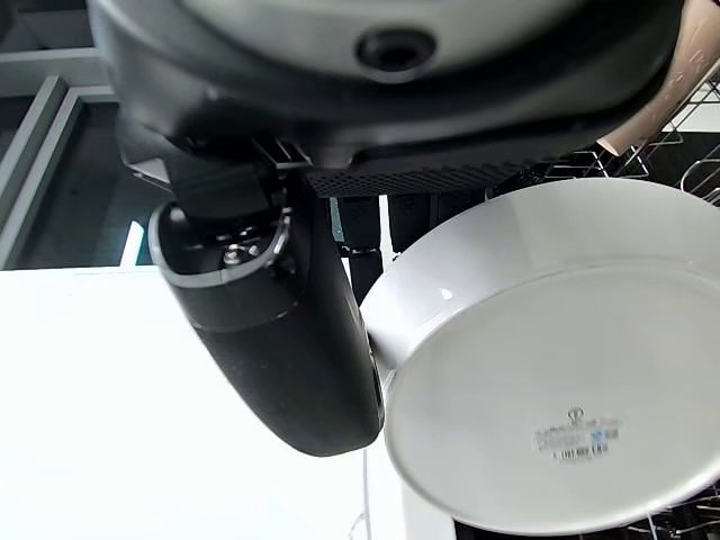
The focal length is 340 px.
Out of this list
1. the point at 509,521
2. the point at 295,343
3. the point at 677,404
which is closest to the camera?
the point at 295,343

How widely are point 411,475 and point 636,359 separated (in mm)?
98

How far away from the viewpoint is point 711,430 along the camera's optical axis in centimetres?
13.2

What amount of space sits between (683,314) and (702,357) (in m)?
0.026

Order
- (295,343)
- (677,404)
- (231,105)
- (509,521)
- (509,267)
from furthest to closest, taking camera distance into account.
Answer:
1. (509,521)
2. (677,404)
3. (509,267)
4. (295,343)
5. (231,105)

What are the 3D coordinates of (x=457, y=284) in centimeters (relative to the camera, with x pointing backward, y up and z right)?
(-9.9, -0.1, 2.8)

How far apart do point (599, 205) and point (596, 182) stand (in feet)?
0.033

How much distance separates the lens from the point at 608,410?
0.127m

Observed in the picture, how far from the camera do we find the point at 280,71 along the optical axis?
4.4 cm

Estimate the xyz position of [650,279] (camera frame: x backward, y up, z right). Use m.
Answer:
(-0.095, 0.000, 0.081)

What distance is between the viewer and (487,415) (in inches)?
5.13

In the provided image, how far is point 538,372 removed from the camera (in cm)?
11.8

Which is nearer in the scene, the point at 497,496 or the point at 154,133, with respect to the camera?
the point at 154,133

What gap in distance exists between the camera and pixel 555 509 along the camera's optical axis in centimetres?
16.1

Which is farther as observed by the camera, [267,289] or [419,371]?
[419,371]

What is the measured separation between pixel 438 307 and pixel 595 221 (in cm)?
5.2

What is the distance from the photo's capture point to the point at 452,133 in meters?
0.053

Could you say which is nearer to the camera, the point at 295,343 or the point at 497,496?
the point at 295,343

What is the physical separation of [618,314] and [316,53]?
4.45 inches

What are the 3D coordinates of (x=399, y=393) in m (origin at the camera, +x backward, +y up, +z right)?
(-0.116, -0.039, 0.014)

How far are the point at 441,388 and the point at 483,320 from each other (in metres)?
0.034

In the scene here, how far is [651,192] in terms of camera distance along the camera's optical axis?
0.108 metres

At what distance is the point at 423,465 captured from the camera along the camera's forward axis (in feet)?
0.480
